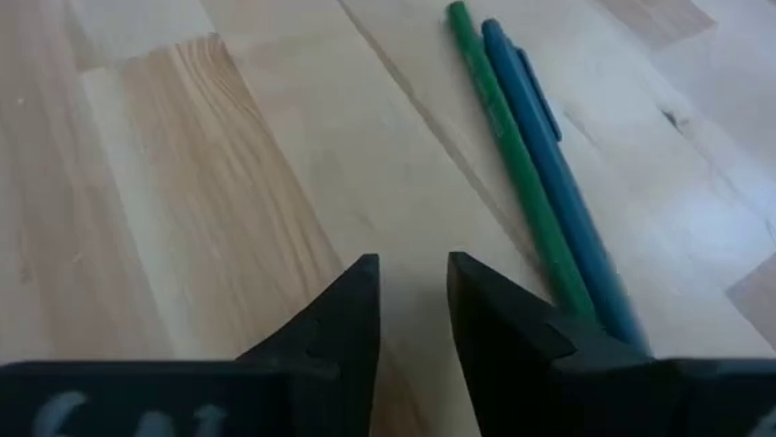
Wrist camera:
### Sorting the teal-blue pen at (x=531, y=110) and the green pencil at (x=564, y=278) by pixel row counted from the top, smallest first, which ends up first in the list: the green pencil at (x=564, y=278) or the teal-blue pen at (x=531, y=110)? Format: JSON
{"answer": "the teal-blue pen"}

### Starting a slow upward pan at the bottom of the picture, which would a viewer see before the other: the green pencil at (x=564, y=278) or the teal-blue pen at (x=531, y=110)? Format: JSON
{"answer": "the green pencil"}

